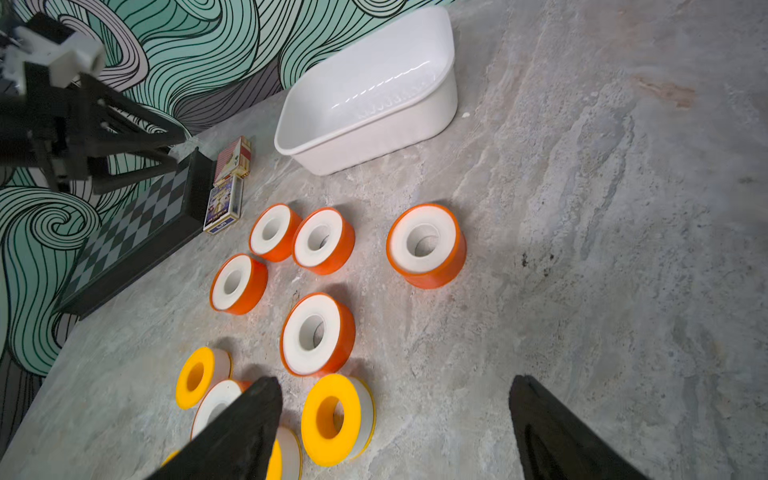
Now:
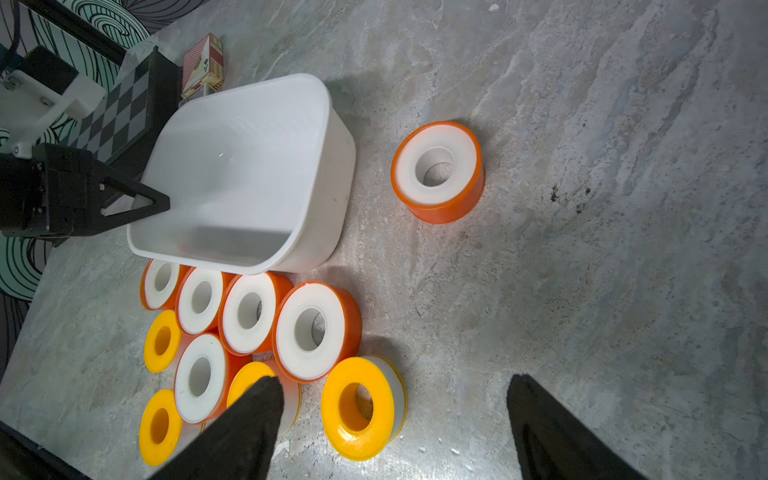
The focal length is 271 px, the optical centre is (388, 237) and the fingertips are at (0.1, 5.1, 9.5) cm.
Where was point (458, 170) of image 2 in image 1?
[442, 242]
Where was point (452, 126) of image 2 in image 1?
[435, 207]
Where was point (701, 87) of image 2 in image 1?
[629, 172]
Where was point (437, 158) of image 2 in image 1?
[424, 232]
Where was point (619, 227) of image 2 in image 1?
[581, 288]
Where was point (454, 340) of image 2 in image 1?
[446, 399]
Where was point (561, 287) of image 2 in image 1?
[538, 343]
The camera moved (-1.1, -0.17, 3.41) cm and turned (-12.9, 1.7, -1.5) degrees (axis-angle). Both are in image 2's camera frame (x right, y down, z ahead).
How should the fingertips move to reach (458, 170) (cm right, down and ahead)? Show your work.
Match in image 1: (442, 242)
Lens distortion: small
Corrected for the turn = (442, 242) rotated by (12.9, -1.7, 1.5) degrees = (435, 182)
Parallax in x = 435 - 458 = -23 px
Pixels from centre = 435 - 388 = 47 px
Depth = (focal length · move right - pixels from centre · move ahead) / parallax = (271 · (-1.1) - 47 · 3.41) / (-23) = (-298.1 - 160.27) / (-23) = -458.37 / (-23) = 19.9 cm
Right of the camera ≈ 5.2 cm
Down from the camera ≈ -4.6 cm
Offset = (right, down, depth) - fingertips = (5.2, -4.6, 19.9) - (0.1, 5.1, 9.5) = (5.1, -9.7, 10.4) cm
Between the fingers? no
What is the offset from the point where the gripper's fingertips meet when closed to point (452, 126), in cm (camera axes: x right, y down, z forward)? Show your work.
Match in image 1: (435, 207)
Lens distortion: small
Corrected for the turn = (435, 207) rotated by (12.9, -1.7, 1.5) degrees = (431, 144)
Parallax in x = 431 - 452 = -21 px
Pixels from centre = 431 - 388 = 43 px
Depth = (focal length · move right - pixels from centre · move ahead) / parallax = (271 · (-1.1) - 43 · 3.41) / (-21) = (-298.1 - 146.63) / (-21) = -444.73 / (-21) = 21.2 cm
Right of the camera ≈ 5.0 cm
Down from the camera ≈ -8.1 cm
Offset = (right, down, depth) - fingertips = (5.0, -8.1, 21.2) - (0.1, 5.1, 9.5) = (4.9, -13.2, 11.7) cm
Between the fingers? no
